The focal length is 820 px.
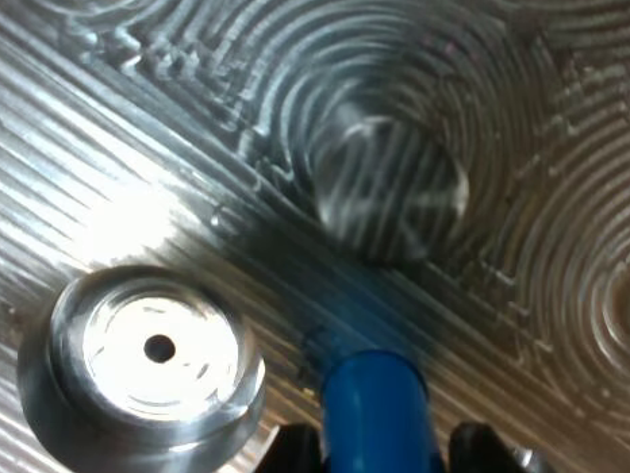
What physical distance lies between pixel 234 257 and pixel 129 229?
0.057 ft

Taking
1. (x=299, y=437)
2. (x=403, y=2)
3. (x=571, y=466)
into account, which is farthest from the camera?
(x=571, y=466)

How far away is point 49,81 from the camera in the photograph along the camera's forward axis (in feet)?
0.417

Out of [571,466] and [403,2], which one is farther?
[571,466]

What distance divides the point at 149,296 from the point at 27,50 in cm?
4.2

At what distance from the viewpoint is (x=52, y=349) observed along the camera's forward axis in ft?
0.456

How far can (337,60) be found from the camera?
0.127 metres

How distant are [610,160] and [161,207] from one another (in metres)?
0.072

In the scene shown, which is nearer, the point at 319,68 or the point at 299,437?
the point at 299,437

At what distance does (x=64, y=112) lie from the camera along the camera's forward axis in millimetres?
128

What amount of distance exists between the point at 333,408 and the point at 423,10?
61 mm

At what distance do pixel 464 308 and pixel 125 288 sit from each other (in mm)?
56

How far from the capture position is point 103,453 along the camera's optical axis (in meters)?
0.146

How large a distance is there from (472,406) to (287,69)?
66 mm

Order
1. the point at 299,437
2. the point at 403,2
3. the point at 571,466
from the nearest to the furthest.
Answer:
the point at 299,437, the point at 403,2, the point at 571,466

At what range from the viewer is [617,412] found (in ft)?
0.471

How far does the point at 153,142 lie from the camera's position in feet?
0.426

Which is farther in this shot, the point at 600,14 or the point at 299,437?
the point at 600,14

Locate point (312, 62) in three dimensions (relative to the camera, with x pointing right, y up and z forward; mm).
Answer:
(0, 27, 127)

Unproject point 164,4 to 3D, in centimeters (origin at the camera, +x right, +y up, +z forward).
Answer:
(-2.2, 3.4, 12.4)

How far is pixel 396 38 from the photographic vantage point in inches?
4.96

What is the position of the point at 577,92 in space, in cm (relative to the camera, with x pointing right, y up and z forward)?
(4.1, 2.3, 12.9)

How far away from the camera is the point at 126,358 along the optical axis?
0.140 metres
